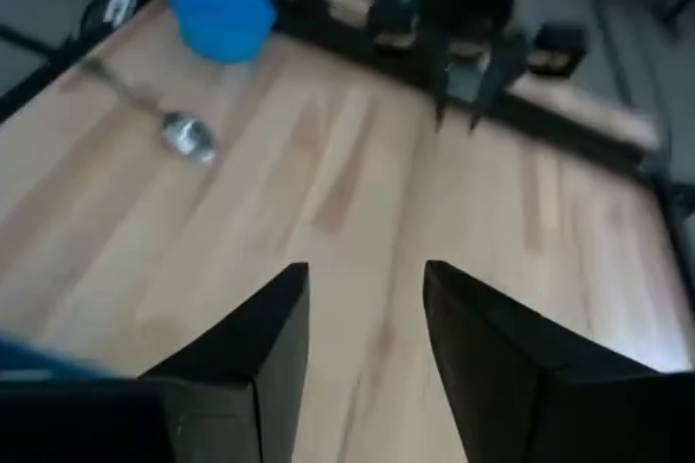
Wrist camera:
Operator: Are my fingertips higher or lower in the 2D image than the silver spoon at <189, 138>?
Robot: lower
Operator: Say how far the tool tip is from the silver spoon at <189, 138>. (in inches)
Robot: 14.8 in
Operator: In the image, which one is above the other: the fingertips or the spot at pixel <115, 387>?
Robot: the fingertips
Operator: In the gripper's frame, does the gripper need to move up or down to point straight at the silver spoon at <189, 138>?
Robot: down
